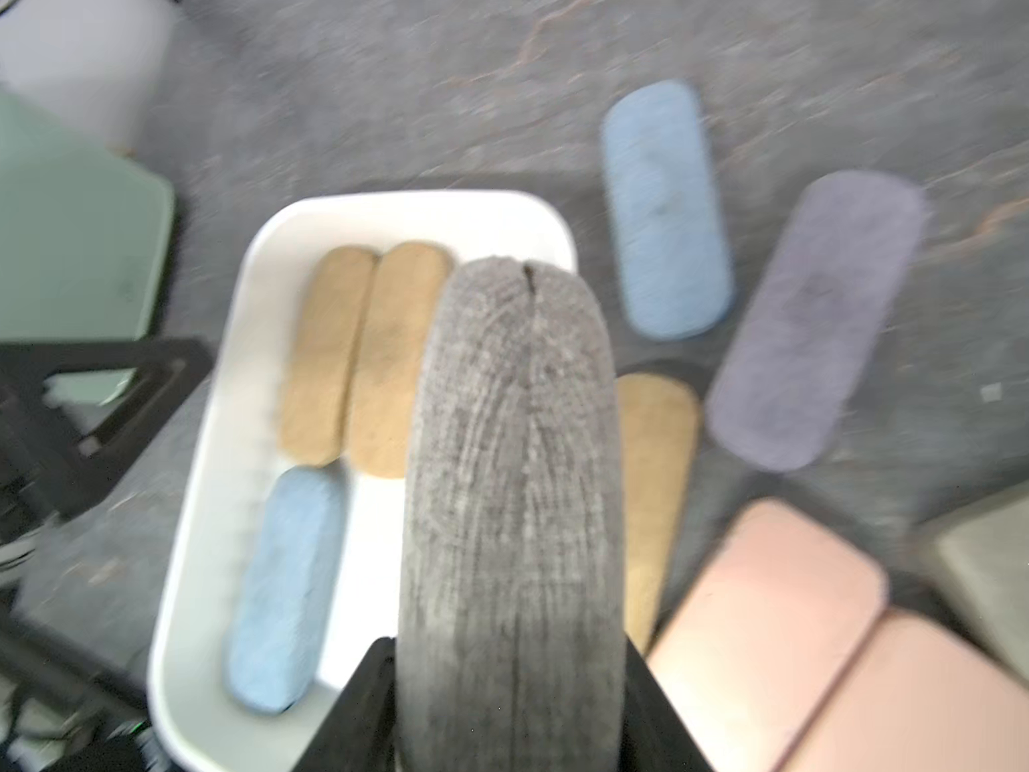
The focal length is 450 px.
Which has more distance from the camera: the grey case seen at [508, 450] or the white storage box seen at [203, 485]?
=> the white storage box
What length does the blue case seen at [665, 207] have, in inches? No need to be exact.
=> about 6 inches
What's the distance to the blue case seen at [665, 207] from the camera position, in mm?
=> about 274 millimetres
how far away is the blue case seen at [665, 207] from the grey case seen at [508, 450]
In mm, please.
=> about 256 millimetres
